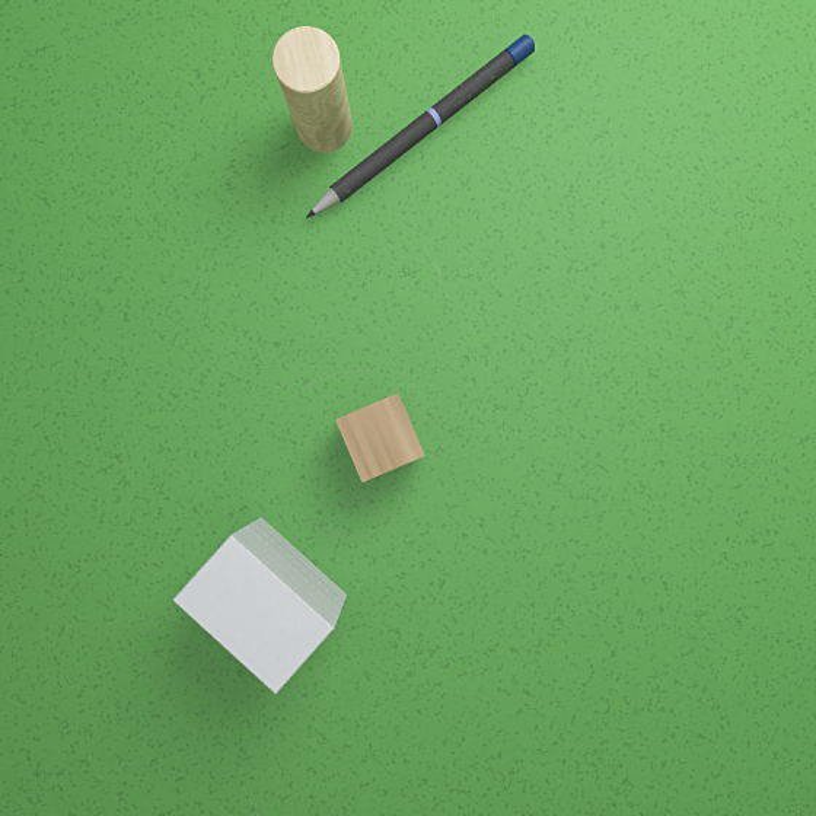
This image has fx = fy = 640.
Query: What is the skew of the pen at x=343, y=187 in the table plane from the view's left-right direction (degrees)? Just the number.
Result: 38
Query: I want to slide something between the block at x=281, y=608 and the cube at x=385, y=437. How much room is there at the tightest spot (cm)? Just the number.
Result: 5
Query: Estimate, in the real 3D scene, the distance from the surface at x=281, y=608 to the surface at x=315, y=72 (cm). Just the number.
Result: 22
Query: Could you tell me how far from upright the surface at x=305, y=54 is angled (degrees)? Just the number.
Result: 90
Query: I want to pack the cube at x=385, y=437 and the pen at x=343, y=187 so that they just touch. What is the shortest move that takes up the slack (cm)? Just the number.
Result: 10
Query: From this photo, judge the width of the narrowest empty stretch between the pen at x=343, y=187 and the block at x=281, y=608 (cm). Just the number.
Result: 15
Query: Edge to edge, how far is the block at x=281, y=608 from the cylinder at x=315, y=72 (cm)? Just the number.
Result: 18
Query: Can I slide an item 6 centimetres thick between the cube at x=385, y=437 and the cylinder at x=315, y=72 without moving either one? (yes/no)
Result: Yes.
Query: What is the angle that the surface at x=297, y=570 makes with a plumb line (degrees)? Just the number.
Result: 0
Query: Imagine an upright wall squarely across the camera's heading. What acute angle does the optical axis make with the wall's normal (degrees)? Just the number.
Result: 88
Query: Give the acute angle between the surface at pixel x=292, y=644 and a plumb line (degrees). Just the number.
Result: 90
